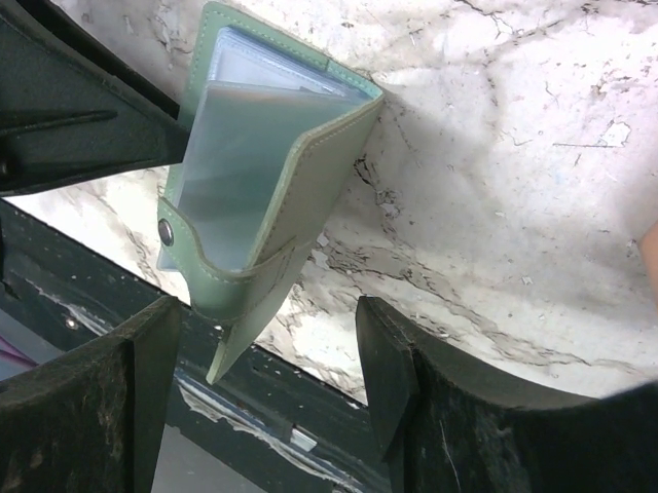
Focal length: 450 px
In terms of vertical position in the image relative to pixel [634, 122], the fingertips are further down.
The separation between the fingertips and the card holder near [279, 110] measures 0.071 m.
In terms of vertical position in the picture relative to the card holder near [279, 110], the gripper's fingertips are further down.
